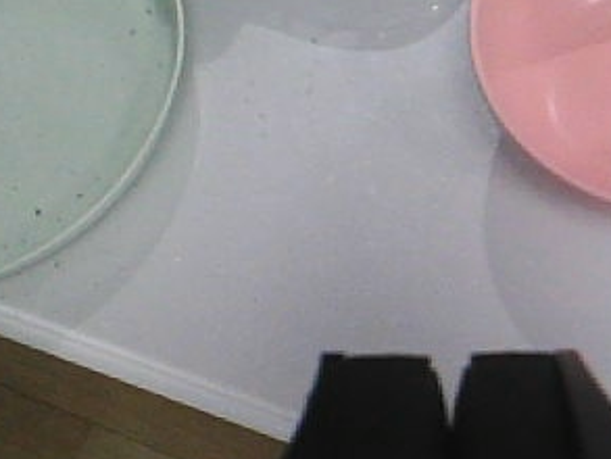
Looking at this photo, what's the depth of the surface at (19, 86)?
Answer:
41.5 cm.
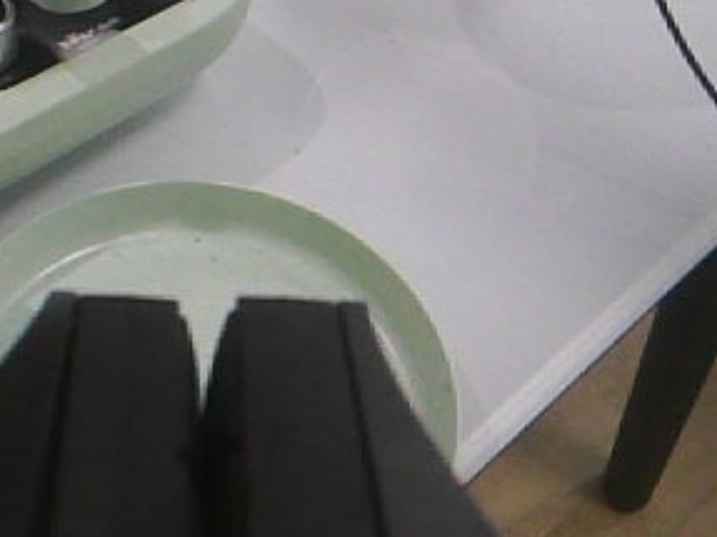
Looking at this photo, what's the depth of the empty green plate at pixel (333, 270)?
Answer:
48.1 cm.
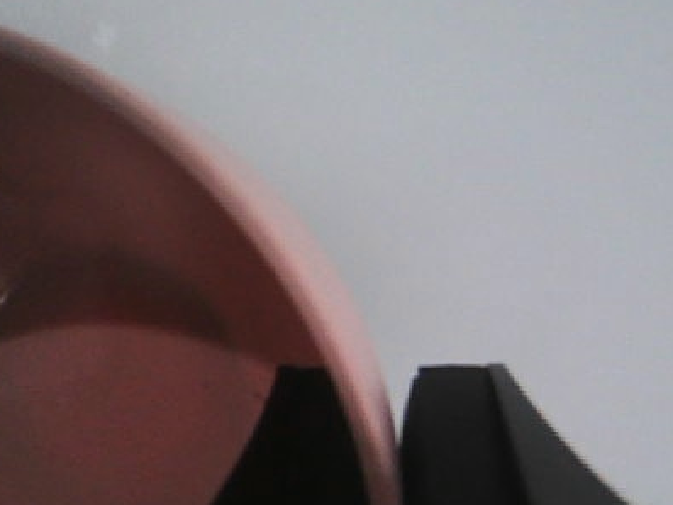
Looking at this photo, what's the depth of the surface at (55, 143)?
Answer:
16.0 cm.
